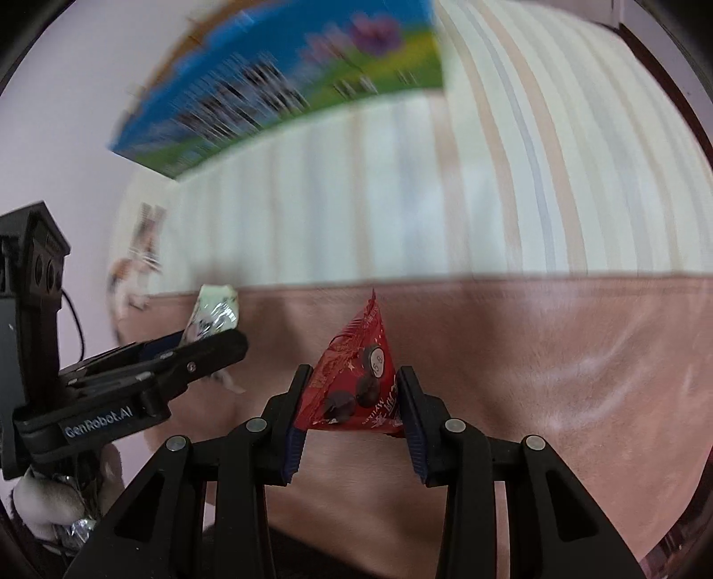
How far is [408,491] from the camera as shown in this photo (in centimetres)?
19.2

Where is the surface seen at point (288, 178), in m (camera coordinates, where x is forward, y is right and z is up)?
(0.218, -0.059, 0.112)

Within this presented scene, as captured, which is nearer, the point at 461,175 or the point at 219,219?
the point at 461,175

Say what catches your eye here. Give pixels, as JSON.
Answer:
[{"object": "red triangular snack packet", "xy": [356, 382]}]

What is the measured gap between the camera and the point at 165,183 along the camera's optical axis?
1.055ft

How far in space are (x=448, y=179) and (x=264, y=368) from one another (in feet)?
0.710

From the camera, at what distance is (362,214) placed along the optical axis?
0.649 ft

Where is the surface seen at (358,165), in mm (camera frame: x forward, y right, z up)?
(196, 3, 111)

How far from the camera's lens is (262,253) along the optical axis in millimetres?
232

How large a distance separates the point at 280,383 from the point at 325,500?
0.132m

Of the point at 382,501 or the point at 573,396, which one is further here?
the point at 382,501

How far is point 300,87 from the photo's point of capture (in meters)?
0.157

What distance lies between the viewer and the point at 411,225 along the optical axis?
183mm

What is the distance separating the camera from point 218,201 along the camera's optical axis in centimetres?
25.8

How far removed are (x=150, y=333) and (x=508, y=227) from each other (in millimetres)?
451

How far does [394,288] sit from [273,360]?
12.2 cm

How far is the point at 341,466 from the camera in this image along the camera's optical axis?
21.6 centimetres

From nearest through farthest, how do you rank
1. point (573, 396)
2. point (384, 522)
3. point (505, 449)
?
point (505, 449) < point (573, 396) < point (384, 522)
